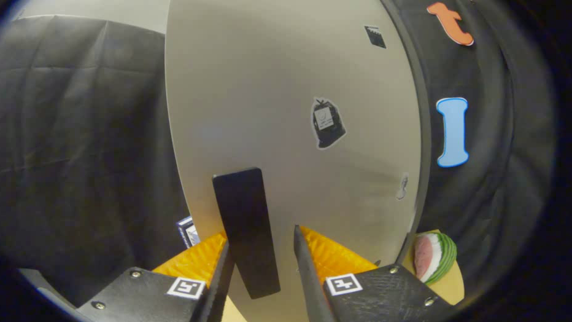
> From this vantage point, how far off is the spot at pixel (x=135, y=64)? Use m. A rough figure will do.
Estimated at 0.57 m.
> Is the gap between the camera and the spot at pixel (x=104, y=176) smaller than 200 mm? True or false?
False
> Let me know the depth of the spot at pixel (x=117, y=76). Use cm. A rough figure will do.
The spot at pixel (x=117, y=76) sits about 50 cm away.
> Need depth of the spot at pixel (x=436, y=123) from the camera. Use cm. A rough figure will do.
61 cm from the camera.
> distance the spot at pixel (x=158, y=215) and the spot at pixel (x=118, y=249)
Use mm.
Around 267 mm.
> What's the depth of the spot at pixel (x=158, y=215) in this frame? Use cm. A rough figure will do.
Depth: 70 cm.
